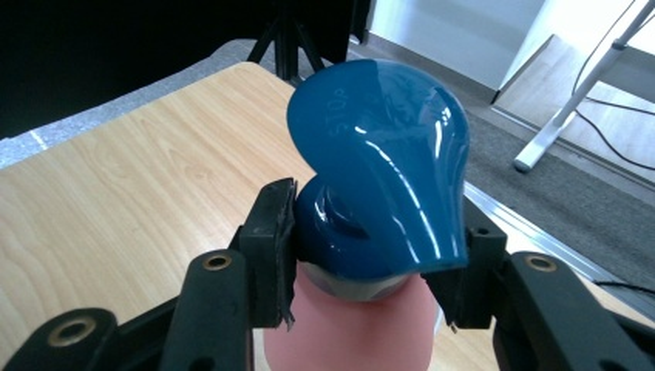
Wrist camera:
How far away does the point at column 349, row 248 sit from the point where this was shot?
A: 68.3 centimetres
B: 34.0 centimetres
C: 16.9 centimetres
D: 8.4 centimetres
D: 8.4 centimetres
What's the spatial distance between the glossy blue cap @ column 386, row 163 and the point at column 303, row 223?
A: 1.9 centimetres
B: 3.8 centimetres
B: 3.8 centimetres
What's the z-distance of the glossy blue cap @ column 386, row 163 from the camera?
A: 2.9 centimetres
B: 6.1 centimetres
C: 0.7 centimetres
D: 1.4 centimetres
B: 6.1 centimetres
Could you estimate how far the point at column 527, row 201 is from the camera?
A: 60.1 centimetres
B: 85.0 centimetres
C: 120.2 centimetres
C: 120.2 centimetres
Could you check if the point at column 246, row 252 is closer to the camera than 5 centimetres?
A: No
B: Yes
A: No
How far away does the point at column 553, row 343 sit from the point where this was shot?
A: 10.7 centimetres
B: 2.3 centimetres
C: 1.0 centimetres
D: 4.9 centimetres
D: 4.9 centimetres
